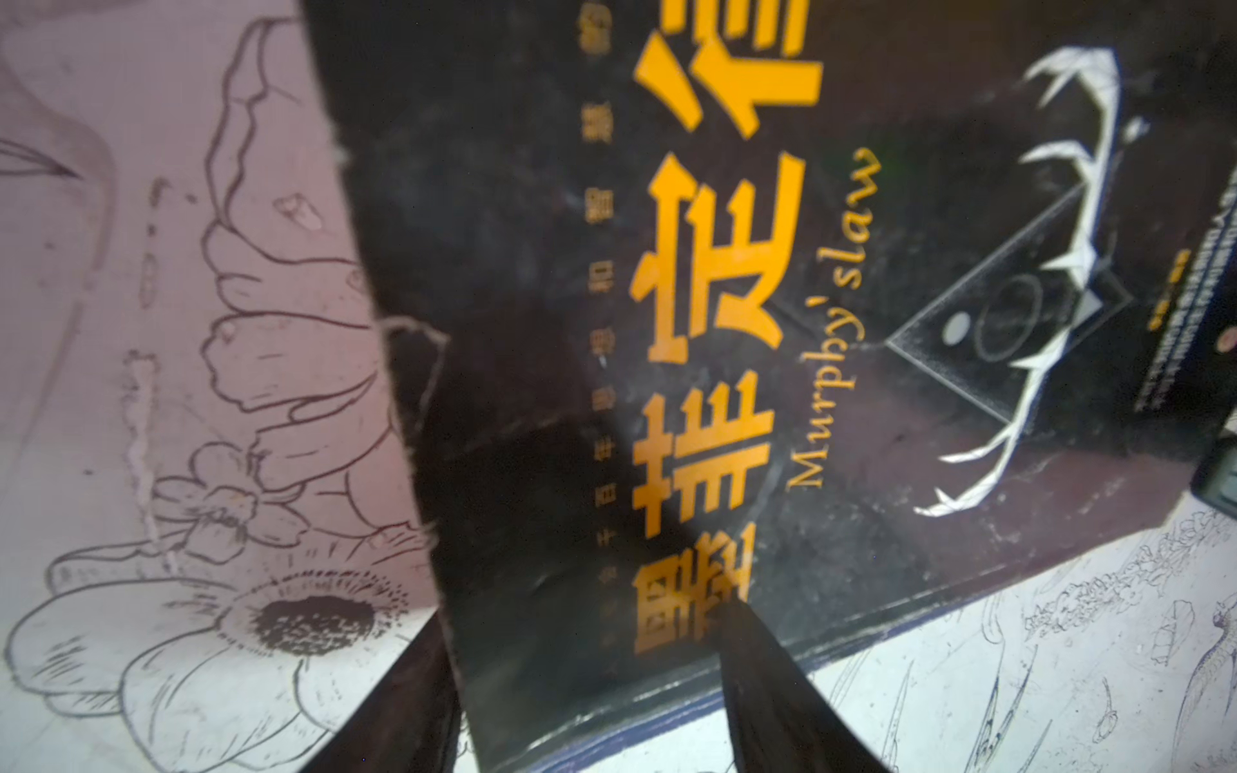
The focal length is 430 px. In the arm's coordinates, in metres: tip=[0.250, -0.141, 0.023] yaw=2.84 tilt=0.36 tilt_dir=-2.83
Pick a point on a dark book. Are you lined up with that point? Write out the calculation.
Dark book: pixel (805, 288)
Going straight down, the gripper lands at: (591, 628)
Gap right in the picture ~ 0.030 m
Gap up in the picture ~ 0.069 m
Picture right, in the arm's axes = (cos(yaw), sin(yaw)) = (cos(2.84), sin(2.84)) = (-0.955, 0.297)
Picture up, in the arm's axes = (-sin(yaw), cos(yaw)) = (-0.297, -0.955)
Move = gap right * picture right + gap up * picture up = 0.030 * (-0.955, 0.297) + 0.069 * (-0.297, -0.955) = (-0.049, -0.057) m
Goal = tip + move = (0.250, -0.141) + (-0.049, -0.057) = (0.201, -0.198) m
Length of the move = sqrt((-0.049)**2 + (-0.057)**2) = 0.075 m
Lined up (within 0.02 m)? 0.075 >= 0.02, so no
